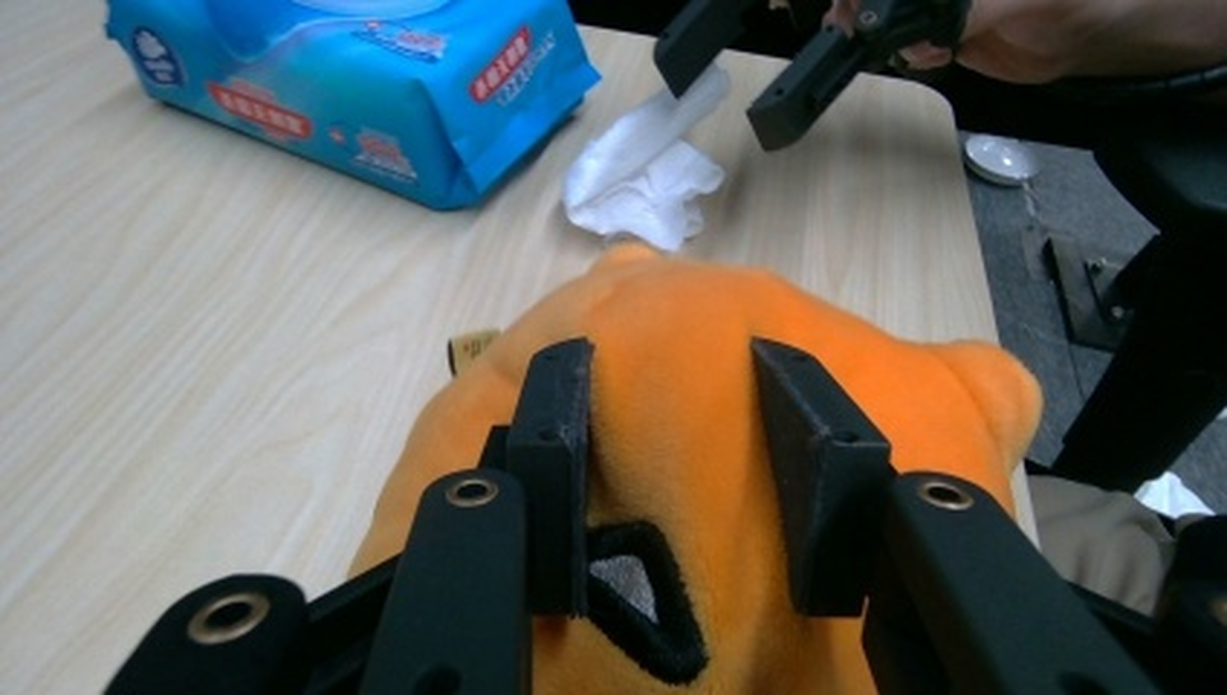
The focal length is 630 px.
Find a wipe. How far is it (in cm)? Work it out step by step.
Pixel: (646, 166)
Endpoints: (609, 129), (723, 179)
Size in the image = sqrt((723 - 609)**2 + (179 - 129)**2) = 124 px
Physical size ~ 5.3 cm
Depth = focal length * physical size / size in the image = 630 * 5.3 / 124 = 26.9 cm
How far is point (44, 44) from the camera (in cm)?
35.8
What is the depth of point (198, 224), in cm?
27.1
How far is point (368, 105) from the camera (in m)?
0.253
